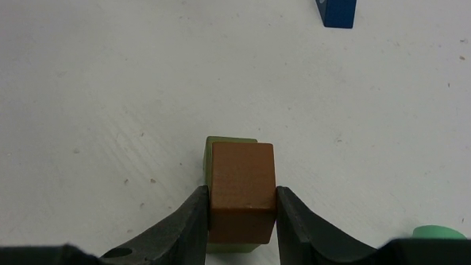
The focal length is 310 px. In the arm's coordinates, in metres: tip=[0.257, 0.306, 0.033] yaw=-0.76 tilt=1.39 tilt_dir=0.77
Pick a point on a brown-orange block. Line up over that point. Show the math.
Brown-orange block: pixel (243, 180)
Going straight down, the gripper lands at: (244, 187)
Offset right in the image ≈ -0.002 m
Offset up in the image ≈ -0.001 m
Image right, in the arm's axes = (cos(yaw), sin(yaw)) = (cos(-0.76), sin(-0.76)) = (0.725, -0.689)
Image up, in the arm's axes = (-sin(yaw), cos(yaw)) = (0.689, 0.725)
Move = offset right · image right + offset up · image up = -0.002 · (0.725, -0.689) + (-0.001) · (0.689, 0.725) = (-0.002, 0.001) m
New position = tip + move = (0.257, 0.306) + (-0.002, 0.001) = (0.255, 0.307) m
Distance to move = √((-0.002)² + 0.001²) = 0.002 m
Lined up before the move (within 0.02 m)? 0.002 < 0.02, so yes
